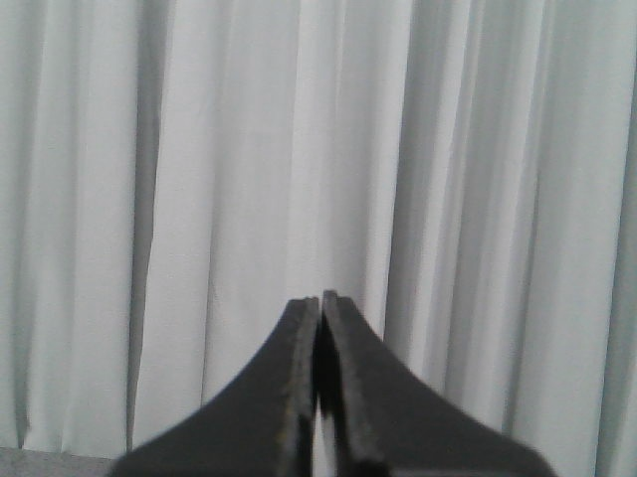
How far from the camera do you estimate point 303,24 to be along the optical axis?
0.644 meters

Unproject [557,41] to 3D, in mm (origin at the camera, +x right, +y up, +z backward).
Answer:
(338, 249, -698)

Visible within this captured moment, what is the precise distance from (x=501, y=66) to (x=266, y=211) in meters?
0.391

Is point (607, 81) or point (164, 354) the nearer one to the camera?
point (164, 354)

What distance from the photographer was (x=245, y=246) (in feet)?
2.229

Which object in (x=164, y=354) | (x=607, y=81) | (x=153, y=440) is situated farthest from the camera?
(x=607, y=81)

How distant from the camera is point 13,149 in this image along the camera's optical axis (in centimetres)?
64.7

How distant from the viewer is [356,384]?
7.7 cm

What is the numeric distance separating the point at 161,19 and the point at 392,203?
40.4 cm

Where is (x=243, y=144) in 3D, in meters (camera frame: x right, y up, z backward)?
(-0.106, 0.101, -0.682)

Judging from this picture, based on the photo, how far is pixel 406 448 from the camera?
5.8cm

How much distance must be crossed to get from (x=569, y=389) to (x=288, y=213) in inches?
18.21

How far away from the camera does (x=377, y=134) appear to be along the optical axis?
0.673m

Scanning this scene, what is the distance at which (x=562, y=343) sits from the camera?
69.4cm

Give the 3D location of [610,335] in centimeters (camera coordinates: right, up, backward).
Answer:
(42.5, -17.4, -71.8)

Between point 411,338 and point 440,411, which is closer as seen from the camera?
point 440,411

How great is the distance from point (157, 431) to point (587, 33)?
803 mm

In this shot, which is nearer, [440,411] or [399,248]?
[440,411]

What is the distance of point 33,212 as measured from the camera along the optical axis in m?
0.655

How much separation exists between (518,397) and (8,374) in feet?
2.304

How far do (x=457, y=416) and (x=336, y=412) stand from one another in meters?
0.024

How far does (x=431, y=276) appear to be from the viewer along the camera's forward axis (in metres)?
0.677

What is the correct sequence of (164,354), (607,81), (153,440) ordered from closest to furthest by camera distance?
(153,440) → (164,354) → (607,81)
